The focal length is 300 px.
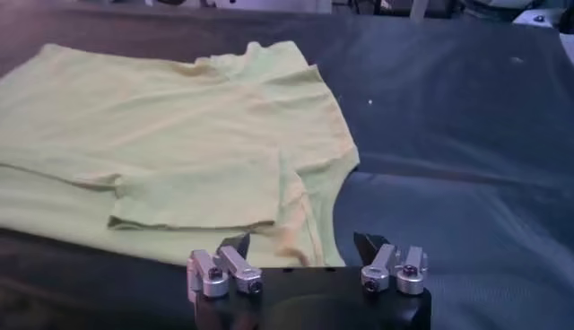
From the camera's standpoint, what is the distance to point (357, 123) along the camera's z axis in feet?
1.45

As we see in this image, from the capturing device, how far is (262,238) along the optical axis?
321 mm

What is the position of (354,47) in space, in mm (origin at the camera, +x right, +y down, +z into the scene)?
(134, -248, 594)

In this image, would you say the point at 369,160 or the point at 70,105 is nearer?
the point at 369,160

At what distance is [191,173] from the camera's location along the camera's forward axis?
14.80 inches

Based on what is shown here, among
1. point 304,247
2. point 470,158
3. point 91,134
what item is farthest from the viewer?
point 91,134

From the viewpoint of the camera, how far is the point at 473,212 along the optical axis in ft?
1.07

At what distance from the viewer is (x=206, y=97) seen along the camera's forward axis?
19.02 inches

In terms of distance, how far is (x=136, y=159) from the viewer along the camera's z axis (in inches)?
16.04

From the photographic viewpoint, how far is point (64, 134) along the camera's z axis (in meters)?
0.45

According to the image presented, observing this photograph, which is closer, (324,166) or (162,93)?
(324,166)

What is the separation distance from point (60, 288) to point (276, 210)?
24.2 centimetres

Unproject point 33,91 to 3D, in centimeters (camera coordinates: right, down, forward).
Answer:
(-46.3, -14.2, 53.1)

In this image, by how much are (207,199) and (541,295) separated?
347 millimetres

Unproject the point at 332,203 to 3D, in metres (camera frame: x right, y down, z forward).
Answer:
(0.051, 0.039, 0.347)

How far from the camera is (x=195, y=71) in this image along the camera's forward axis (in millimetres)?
534

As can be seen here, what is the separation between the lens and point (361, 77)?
52.0 cm

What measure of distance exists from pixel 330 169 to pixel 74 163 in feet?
1.15

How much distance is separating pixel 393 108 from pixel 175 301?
1.287ft

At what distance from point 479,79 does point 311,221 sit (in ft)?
1.31

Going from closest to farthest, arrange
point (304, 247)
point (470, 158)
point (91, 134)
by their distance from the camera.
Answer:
point (304, 247)
point (470, 158)
point (91, 134)

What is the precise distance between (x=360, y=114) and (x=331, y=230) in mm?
213

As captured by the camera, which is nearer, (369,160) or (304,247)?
(304,247)
